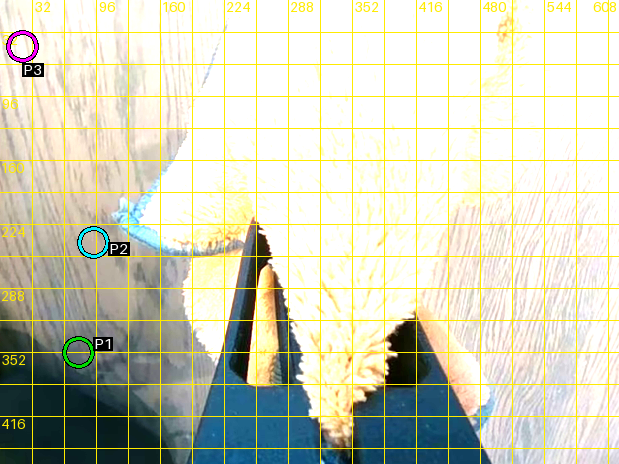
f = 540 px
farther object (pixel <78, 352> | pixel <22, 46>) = pixel <78, 352>
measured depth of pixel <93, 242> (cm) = 45.7
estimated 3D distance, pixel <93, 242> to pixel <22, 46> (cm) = 16.7
